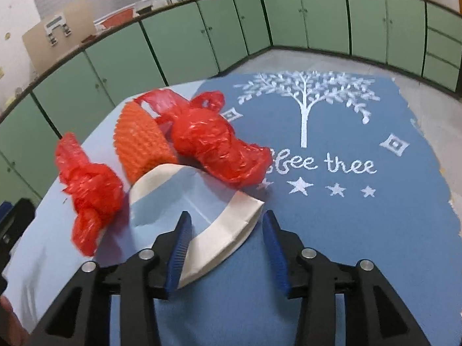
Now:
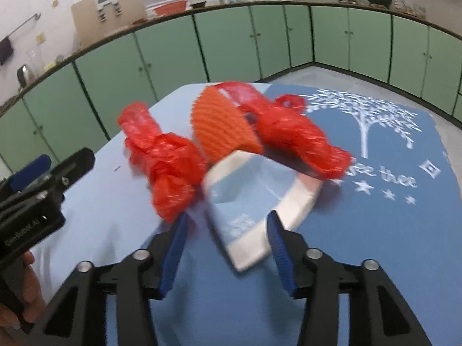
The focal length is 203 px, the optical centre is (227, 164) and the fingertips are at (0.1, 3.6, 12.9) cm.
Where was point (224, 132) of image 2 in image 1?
[138, 150]
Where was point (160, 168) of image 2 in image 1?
[78, 202]
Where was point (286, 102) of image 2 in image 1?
[205, 101]
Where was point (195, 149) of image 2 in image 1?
[110, 175]
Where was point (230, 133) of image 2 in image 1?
[144, 150]
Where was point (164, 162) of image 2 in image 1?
[78, 196]
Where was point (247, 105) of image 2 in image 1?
[166, 114]
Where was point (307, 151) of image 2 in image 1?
[208, 158]
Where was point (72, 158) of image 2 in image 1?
[11, 212]
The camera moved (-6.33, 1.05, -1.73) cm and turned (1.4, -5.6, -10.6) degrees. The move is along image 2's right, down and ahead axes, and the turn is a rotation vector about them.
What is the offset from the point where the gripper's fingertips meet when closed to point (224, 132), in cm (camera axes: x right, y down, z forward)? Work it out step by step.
Match in image 1: (138, 150)
Lens distortion: too large to triangulate
Depth by eye ≈ 19.4 cm
Right of the camera = (x − centre x) × depth ÷ focal length = (224 − 227) × 19.4 ÷ 203 = -0.3 cm
Down from the camera = (y − centre y) × depth ÷ focal length = (132 − 164) × 19.4 ÷ 203 = -3.1 cm
Offset = (right, down, depth) − fingertips = (-0.3, -3.1, 19.4) − (0.1, 3.6, 12.9) = (-0.4, -6.7, 6.5) cm
Between the fingers? no
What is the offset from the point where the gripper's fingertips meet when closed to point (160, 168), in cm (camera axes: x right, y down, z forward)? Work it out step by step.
Match in image 1: (78, 202)
Lens distortion: too large to triangulate
Depth by eye ≈ 17.2 cm
Right of the camera ≈ -6.0 cm
Down from the camera ≈ 0.3 cm
Offset = (right, down, depth) − fingertips = (-6.0, 0.3, 17.2) − (0.1, 3.6, 12.9) = (-6.1, -3.3, 4.3) cm
Between the fingers? no
